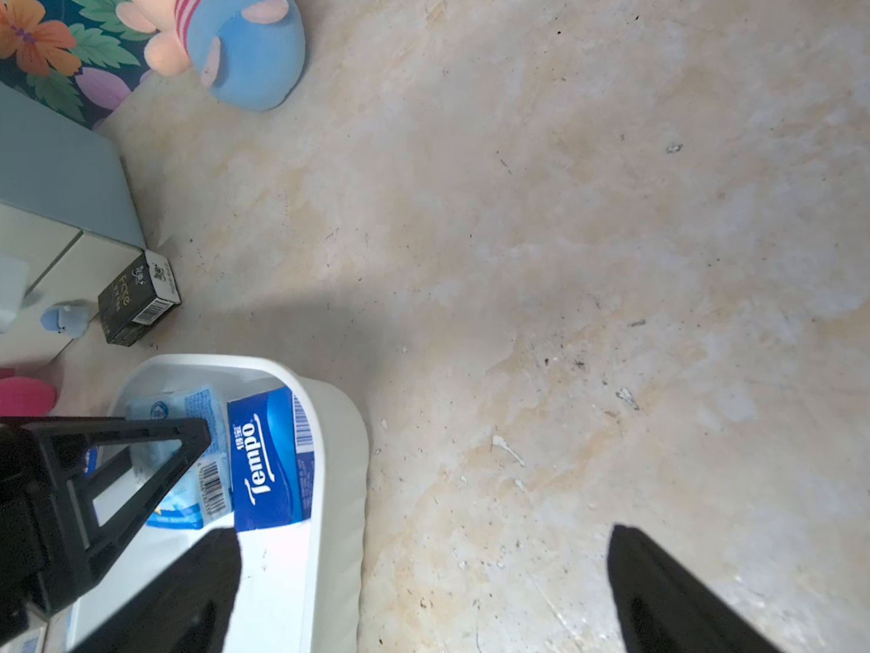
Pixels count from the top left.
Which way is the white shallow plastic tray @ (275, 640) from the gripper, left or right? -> To line up with the white shallow plastic tray @ (275, 640), the gripper must shift left.
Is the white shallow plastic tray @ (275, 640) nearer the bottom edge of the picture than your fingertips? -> Yes.
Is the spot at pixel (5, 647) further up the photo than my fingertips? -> No.
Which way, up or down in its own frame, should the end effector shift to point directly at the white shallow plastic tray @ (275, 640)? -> To aim directly at the white shallow plastic tray @ (275, 640), the end effector must shift, in its own frame, down.
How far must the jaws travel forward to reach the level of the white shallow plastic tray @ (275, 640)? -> The remaining forward travel before the fingers are even with the white shallow plastic tray @ (275, 640) is 0.075 metres.
